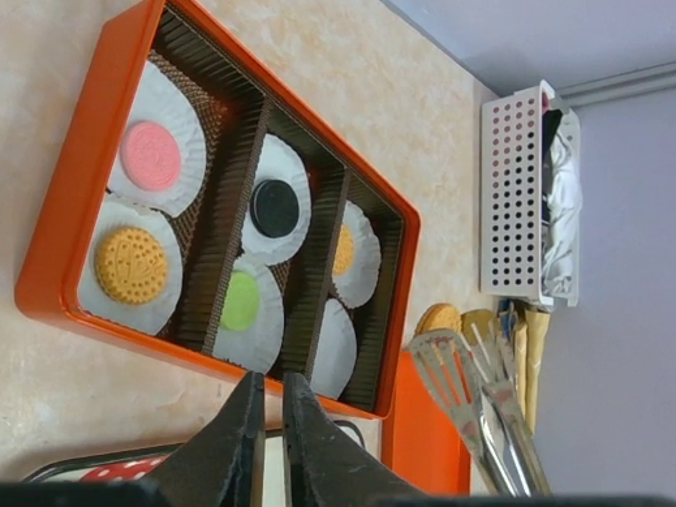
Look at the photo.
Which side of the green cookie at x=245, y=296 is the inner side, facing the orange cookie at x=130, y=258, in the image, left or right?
left
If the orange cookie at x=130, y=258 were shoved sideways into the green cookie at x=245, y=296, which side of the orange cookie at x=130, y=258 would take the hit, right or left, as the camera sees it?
right
